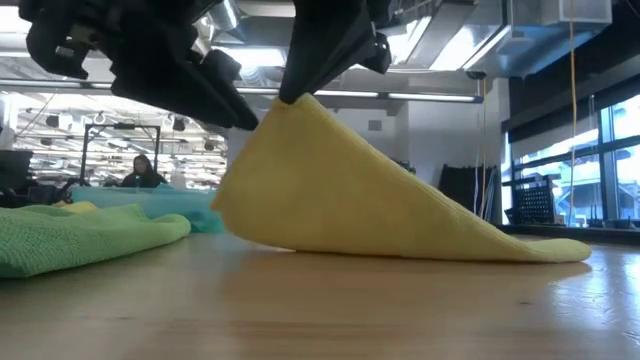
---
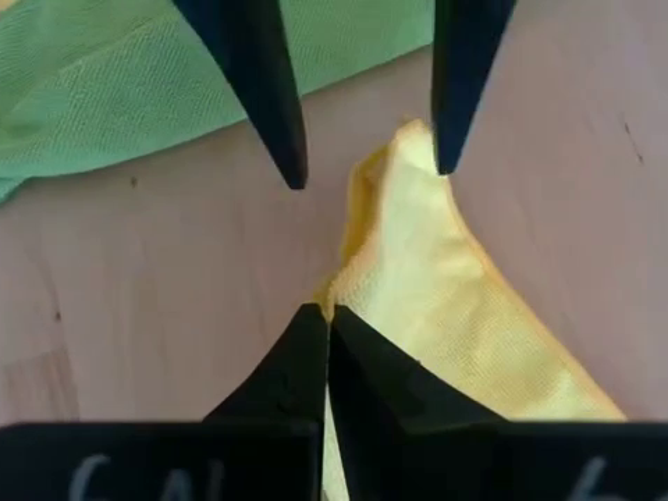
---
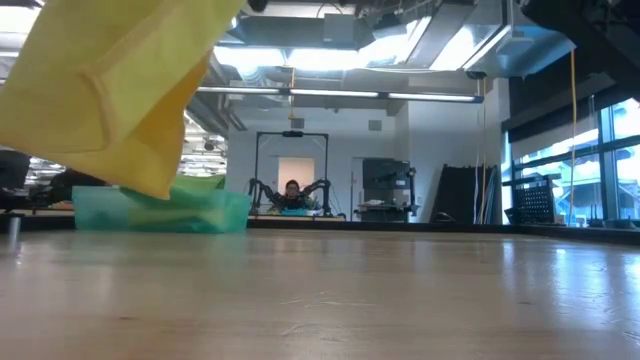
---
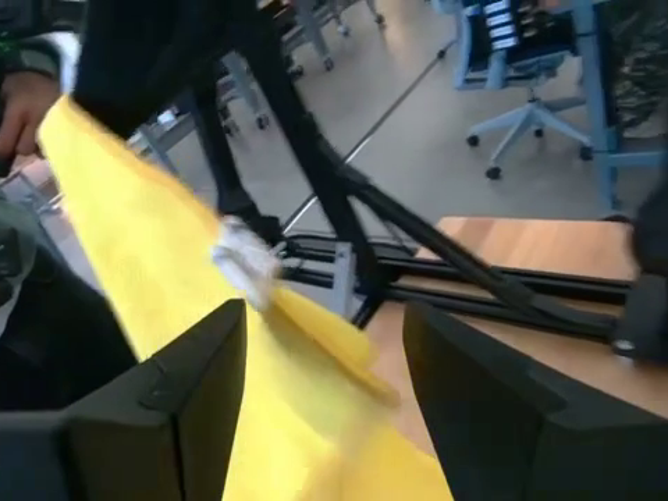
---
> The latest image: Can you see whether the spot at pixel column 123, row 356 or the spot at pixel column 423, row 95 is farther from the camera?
The spot at pixel column 423, row 95, by depth.
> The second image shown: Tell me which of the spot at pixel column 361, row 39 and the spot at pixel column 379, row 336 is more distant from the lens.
I'd go with the spot at pixel column 361, row 39.
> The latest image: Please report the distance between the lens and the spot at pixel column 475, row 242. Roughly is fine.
The spot at pixel column 475, row 242 sits about 0.70m away.
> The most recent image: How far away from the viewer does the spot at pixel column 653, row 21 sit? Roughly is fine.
The spot at pixel column 653, row 21 sits about 1.37m away.
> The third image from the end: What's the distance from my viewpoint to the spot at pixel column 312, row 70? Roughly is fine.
Close to 0.23m.
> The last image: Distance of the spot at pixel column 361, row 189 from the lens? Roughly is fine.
About 0.56m from the camera.
